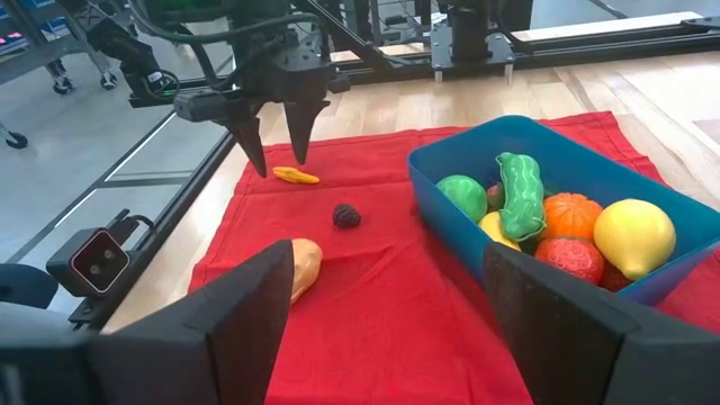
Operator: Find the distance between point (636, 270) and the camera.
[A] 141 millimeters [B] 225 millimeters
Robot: B
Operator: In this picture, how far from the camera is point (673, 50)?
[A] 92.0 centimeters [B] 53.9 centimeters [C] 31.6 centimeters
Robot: B
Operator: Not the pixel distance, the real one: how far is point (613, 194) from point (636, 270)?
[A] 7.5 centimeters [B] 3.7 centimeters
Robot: A
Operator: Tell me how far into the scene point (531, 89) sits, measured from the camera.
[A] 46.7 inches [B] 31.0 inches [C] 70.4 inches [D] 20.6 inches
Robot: D
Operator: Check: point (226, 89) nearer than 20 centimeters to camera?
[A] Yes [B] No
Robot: B
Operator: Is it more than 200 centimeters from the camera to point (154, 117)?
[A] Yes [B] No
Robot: A
